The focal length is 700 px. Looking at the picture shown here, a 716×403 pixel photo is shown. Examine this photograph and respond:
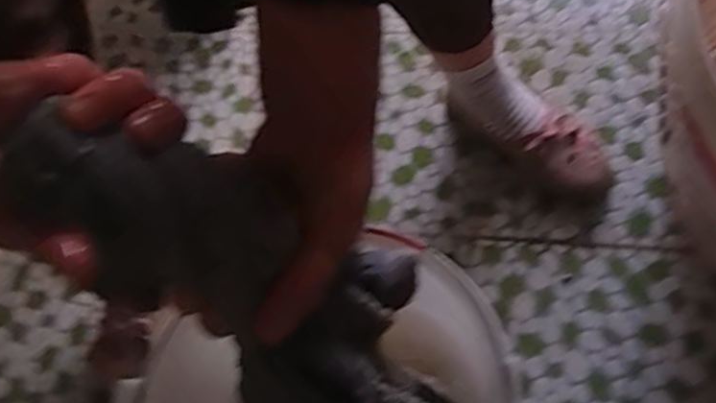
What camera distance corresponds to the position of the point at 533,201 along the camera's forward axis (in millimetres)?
804

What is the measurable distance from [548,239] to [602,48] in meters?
0.284

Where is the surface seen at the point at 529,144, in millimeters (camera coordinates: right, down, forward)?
(195, -65, 776)

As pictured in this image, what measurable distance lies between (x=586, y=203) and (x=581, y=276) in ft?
0.294

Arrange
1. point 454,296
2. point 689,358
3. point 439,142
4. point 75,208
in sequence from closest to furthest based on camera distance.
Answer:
point 75,208, point 454,296, point 689,358, point 439,142

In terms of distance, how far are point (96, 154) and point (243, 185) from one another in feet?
0.197

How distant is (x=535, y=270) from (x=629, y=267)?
10.3cm

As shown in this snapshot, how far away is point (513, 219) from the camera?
2.628 ft

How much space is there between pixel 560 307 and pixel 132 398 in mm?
432

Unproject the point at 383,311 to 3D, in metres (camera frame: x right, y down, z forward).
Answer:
(0.013, 0.053, 0.339)

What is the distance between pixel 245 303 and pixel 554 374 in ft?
1.615

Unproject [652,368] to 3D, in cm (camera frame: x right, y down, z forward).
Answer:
(30.2, 17.2, 69.0)

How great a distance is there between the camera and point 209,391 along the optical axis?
66.4 cm

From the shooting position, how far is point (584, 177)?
0.781 meters

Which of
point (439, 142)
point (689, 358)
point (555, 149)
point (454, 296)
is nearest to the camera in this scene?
point (454, 296)

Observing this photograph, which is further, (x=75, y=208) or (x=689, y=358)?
(x=689, y=358)

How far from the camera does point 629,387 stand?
0.687 meters

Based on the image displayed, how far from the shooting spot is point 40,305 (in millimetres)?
906

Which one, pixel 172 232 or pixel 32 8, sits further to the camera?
pixel 32 8

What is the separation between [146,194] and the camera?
302 mm

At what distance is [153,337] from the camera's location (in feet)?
2.582

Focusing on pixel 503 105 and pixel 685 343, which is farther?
pixel 503 105

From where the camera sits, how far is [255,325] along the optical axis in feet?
1.011
